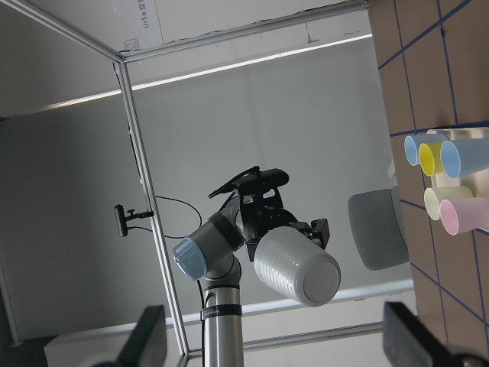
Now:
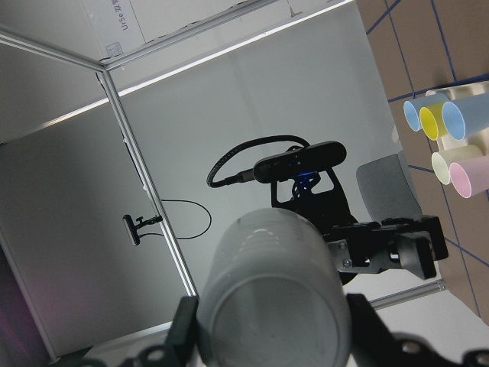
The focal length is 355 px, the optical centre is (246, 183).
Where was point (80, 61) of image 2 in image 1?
[101, 48]
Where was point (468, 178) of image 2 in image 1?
[457, 216]
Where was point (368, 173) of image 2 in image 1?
[360, 204]
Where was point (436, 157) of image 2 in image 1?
[429, 193]
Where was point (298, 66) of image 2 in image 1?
[307, 90]
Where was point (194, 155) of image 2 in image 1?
[192, 159]
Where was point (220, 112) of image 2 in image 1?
[225, 122]
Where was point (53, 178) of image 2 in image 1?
[48, 160]
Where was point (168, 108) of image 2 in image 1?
[175, 109]
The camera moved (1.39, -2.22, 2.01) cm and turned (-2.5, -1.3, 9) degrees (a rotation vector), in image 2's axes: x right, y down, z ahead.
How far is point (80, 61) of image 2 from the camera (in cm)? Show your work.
Match in image 1: (101, 48)
Lens distortion: small
Corrected for the turn = (101, 48) rotated by (2.5, 1.3, -9) degrees = (87, 56)
Disparity in x = 87 - 80 = 7 px, too small to triangulate
Depth ≈ 111.0 cm
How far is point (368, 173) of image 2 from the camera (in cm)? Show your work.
Match in image 1: (360, 204)
Lens distortion: small
Corrected for the turn = (360, 204) rotated by (2.5, 1.3, -9) degrees = (370, 170)
Disparity in y = 170 - 173 = -3 px, too small to triangulate
Depth ≈ 199.2 cm
